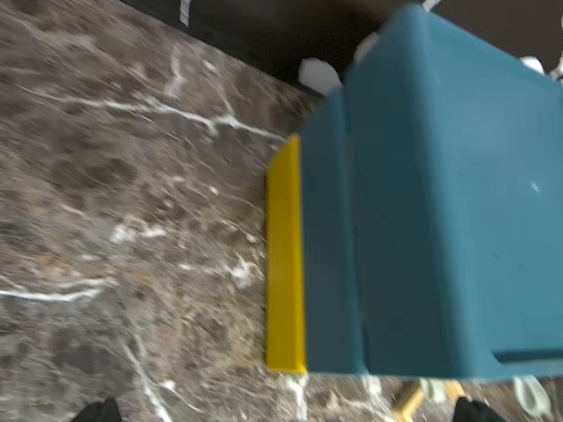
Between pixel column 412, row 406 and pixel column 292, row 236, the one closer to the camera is pixel column 292, row 236.
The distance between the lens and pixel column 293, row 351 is 28.1 centimeters.
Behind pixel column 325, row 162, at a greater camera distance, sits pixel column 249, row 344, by 6.1 centimeters.
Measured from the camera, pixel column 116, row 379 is 28.2 centimeters away.
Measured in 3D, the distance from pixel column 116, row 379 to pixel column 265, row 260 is 16.3 centimeters.
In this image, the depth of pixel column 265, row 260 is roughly 37.2 centimeters.
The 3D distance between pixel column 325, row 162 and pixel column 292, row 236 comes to 7.0 centimeters.
